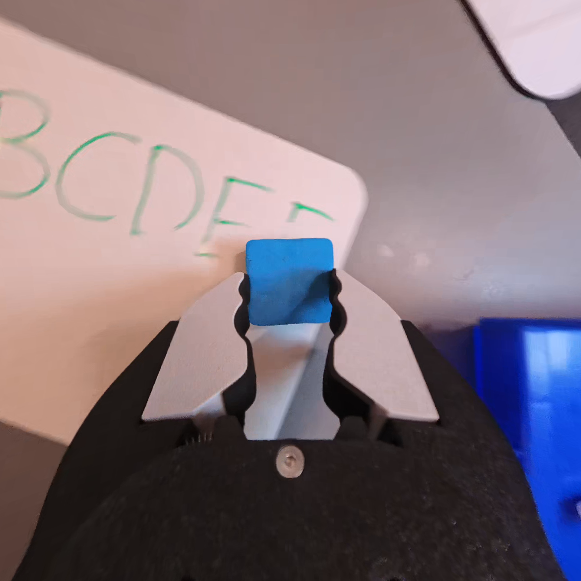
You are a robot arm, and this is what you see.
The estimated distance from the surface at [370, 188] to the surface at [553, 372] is 138 millimeters.
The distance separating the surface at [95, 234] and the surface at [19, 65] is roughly 118 millimeters.
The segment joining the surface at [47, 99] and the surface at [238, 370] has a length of 218 millimeters.
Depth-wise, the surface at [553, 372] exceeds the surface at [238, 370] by 43 millimeters.
